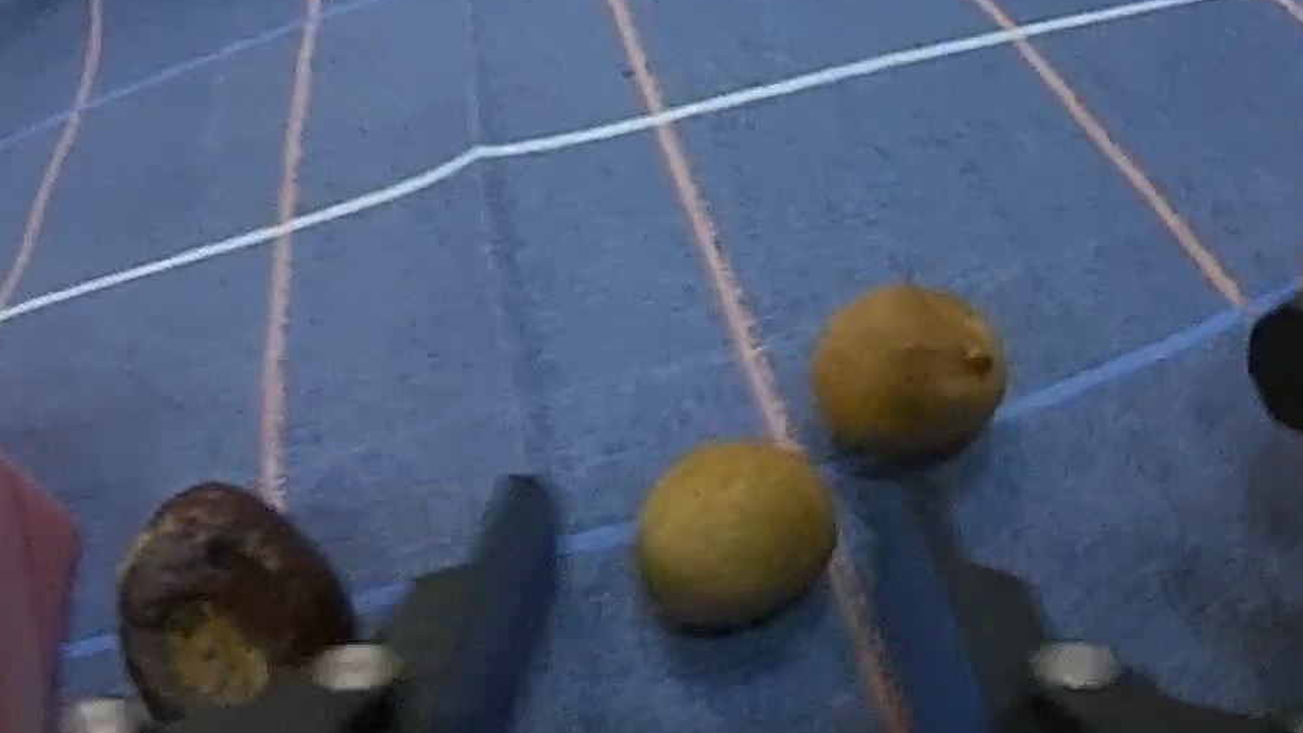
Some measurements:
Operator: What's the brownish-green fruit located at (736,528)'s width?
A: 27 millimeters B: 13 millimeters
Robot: A
